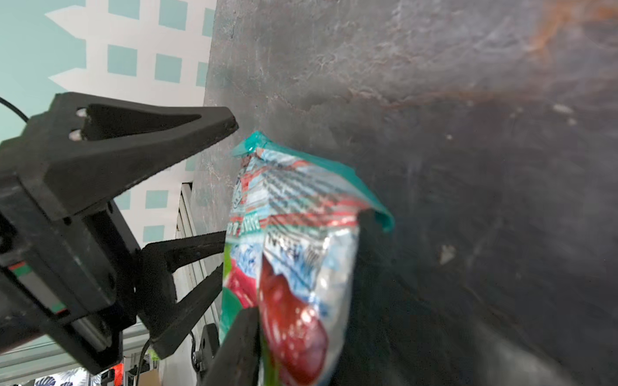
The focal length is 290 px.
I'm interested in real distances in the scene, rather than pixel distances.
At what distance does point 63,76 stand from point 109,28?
0.07m

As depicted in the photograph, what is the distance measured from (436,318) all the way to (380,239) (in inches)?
1.08

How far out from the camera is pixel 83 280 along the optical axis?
11.2cm

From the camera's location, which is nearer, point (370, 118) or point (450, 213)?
point (450, 213)

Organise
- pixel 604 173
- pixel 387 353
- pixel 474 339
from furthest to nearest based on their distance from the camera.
pixel 387 353, pixel 474 339, pixel 604 173

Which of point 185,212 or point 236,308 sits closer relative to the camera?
point 236,308

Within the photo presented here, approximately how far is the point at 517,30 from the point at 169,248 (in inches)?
7.83

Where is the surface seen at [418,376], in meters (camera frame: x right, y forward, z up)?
(0.033, 0.099, -0.052)

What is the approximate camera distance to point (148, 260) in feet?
0.61

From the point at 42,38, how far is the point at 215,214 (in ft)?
0.81

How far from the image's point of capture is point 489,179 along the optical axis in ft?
0.26

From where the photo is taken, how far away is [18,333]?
0.12 metres

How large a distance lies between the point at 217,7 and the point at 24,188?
0.25 metres

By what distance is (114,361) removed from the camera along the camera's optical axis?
5.80 inches

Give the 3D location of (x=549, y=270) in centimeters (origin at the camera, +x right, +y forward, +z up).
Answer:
(5.1, 7.0, -1.5)

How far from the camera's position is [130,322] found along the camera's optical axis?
0.15 meters

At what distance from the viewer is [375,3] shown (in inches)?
4.14

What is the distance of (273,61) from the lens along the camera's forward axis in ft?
0.57

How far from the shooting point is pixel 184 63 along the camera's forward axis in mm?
341

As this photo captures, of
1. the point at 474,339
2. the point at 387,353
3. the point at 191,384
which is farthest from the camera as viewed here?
the point at 191,384

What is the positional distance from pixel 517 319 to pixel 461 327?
0.01m

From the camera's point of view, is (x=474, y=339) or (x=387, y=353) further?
(x=387, y=353)

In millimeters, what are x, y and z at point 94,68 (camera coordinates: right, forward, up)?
(-242, 300, 130)
